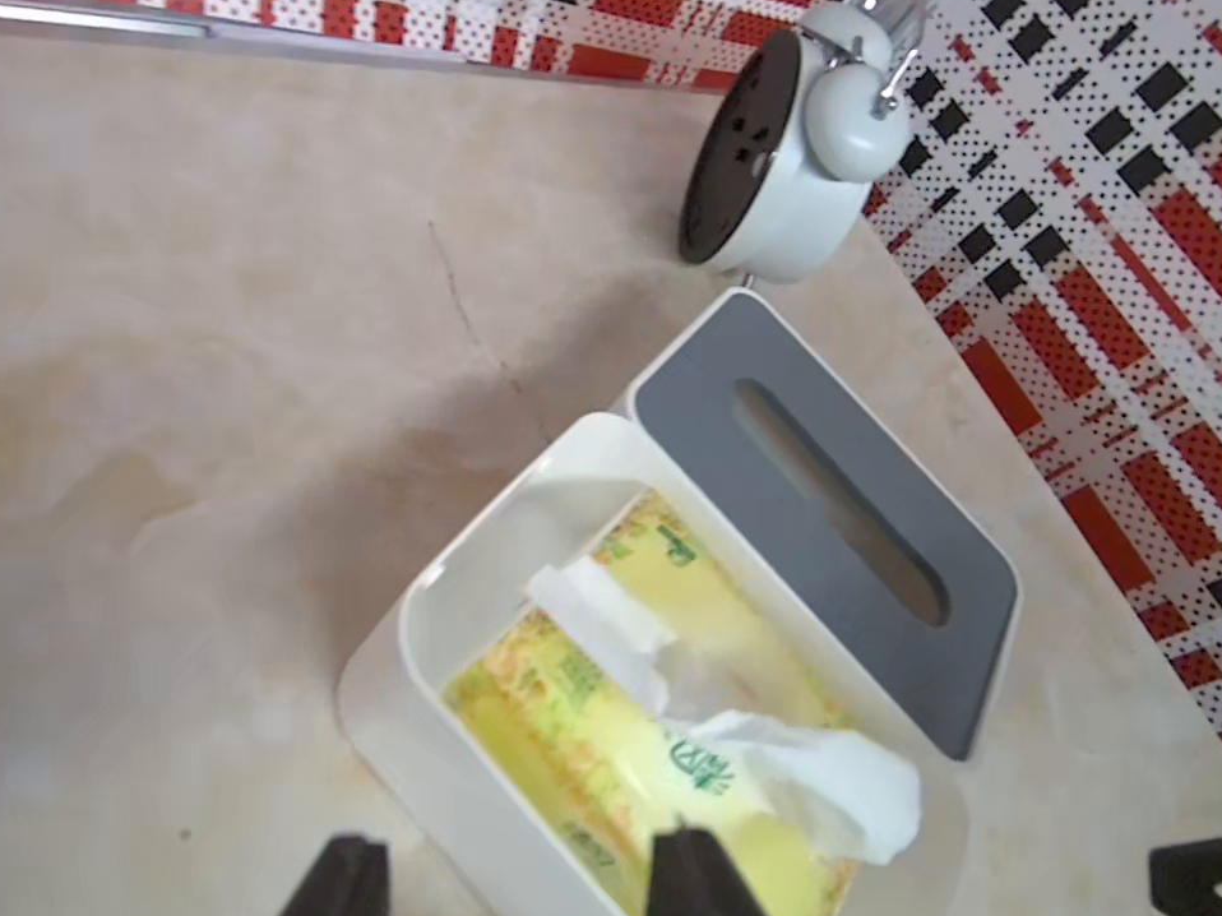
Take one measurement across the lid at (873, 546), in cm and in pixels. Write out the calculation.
Actual span ≈ 17.2 cm
Endpoints: (680, 338), (992, 674)
Span in the image = √((992 - 680)² + (674 - 338)²) = 459 px
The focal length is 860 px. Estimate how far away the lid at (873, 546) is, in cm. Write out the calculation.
Depth = focal length · actual span / span in the image = 860 · 17.2 / 459 = 32.2 cm
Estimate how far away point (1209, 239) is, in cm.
51.1
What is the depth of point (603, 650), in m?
0.23
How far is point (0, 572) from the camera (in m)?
0.24
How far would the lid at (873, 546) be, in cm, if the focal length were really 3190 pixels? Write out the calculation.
Depth = focal length · actual span / span in the image = 3190 · 17.2 / 459 = 119.5 cm
